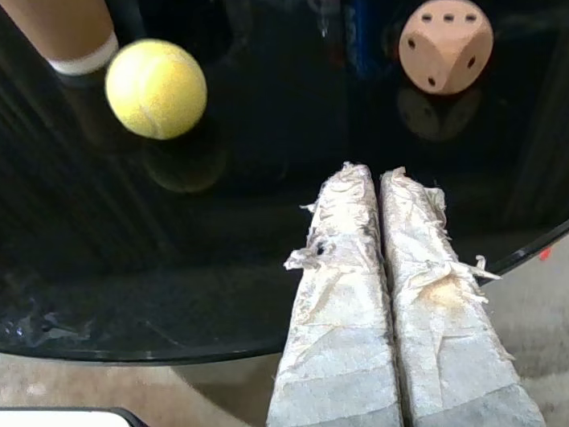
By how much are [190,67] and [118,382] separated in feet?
1.746

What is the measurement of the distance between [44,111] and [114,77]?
0.335 ft

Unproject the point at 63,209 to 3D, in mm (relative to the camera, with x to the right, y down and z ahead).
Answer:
(-148, -2, 362)

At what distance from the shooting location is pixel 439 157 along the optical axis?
346 mm

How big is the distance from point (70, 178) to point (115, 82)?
7.8 centimetres

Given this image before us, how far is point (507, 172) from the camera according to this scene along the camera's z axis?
33.3 cm

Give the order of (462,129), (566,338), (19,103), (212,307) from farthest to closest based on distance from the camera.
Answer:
(566,338) > (19,103) > (462,129) > (212,307)

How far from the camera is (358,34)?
42.1 cm

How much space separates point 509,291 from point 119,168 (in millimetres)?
566

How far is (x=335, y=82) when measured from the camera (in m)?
0.395

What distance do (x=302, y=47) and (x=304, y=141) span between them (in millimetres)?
99

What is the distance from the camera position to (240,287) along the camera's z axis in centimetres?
31.1

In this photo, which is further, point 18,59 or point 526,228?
point 18,59

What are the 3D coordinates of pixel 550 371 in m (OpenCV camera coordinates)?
(0.346, 0.205, 0.640)

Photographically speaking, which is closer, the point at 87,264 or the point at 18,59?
the point at 87,264

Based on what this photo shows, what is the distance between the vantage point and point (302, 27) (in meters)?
0.433

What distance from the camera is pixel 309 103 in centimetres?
38.7

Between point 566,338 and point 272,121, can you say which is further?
point 566,338

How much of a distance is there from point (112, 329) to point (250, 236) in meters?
0.097

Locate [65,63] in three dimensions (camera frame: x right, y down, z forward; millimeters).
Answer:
(-174, -120, 430)

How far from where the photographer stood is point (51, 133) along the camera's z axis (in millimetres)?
403

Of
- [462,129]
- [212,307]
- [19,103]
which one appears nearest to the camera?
[212,307]

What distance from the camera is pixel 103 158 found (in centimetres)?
38.2
